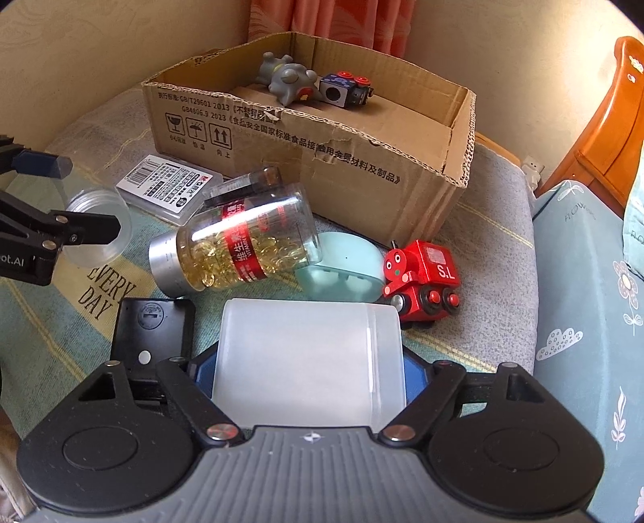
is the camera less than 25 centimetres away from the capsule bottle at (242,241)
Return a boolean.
true
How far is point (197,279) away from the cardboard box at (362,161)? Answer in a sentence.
In the real scene, point (197,279) and the cardboard box at (362,161) are separated by 11.4 centimetres, point to point.
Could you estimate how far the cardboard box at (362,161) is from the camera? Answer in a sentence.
The distance from the camera to the cardboard box at (362,161) is 16.2 centimetres.
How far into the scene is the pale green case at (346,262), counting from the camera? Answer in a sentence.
From the lens, the pale green case at (346,262) is about 18.0 centimetres away.
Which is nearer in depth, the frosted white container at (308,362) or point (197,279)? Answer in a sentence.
Between the frosted white container at (308,362) and point (197,279), the one more in the foreground is the frosted white container at (308,362).
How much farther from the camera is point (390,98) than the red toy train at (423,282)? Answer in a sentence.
The additional distance from the camera to point (390,98), beyond the red toy train at (423,282), is 16.7 centimetres.
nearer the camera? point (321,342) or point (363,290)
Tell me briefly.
Depth-wise, of point (321,342) and point (363,290), the nearer is point (321,342).
